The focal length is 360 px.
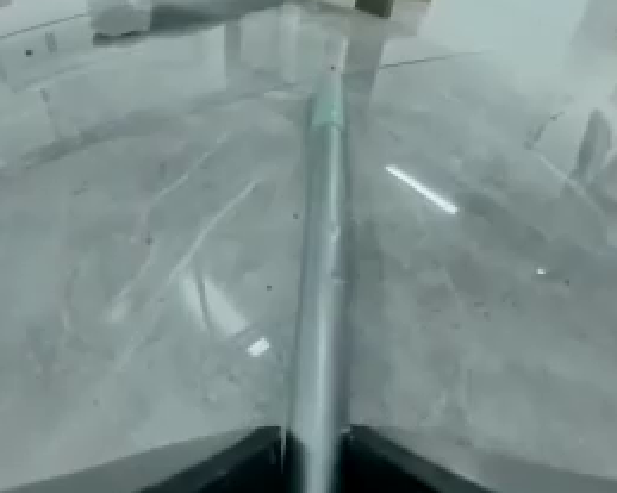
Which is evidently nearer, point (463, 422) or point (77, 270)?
point (463, 422)

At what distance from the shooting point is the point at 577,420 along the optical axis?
132 mm

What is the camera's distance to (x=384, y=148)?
25.9cm

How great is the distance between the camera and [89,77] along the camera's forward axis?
0.29m

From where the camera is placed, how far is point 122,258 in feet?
0.54

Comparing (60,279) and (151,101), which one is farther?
(151,101)

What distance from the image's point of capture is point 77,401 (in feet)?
0.38

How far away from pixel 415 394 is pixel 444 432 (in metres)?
0.02

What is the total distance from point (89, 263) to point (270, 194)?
0.346ft

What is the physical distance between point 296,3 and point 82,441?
0.64 metres

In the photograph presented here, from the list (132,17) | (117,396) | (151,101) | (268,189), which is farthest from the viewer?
(132,17)

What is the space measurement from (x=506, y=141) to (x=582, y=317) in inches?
7.45

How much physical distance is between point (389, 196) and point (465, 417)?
5.43 inches

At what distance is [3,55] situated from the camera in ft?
1.06

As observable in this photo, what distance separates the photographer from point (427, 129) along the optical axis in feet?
0.95

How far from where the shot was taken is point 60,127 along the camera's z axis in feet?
0.78

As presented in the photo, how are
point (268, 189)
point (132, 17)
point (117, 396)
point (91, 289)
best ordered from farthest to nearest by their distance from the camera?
point (132, 17), point (268, 189), point (91, 289), point (117, 396)

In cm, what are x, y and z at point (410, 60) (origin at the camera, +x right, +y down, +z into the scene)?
(12.6, -22.9, 40.4)

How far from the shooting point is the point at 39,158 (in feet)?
0.69

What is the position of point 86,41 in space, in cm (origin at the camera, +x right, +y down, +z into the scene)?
(-26.5, -24.5, 35.4)

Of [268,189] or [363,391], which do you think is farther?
[268,189]

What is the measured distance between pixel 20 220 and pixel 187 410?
0.15 meters

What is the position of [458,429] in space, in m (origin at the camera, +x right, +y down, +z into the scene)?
(0.060, 0.074, 0.128)
